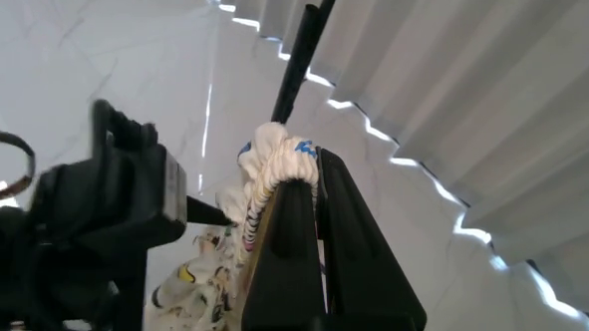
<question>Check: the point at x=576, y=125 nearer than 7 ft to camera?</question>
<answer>yes</answer>
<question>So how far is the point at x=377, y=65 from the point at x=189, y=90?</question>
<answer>2.6 ft</answer>
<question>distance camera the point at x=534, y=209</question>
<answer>3.7 ft</answer>
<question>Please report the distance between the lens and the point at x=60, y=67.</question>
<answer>4.0 ft</answer>
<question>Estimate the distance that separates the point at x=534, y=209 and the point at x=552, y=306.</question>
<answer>1.4 ft</answer>
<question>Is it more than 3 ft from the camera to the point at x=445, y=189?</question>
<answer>yes</answer>
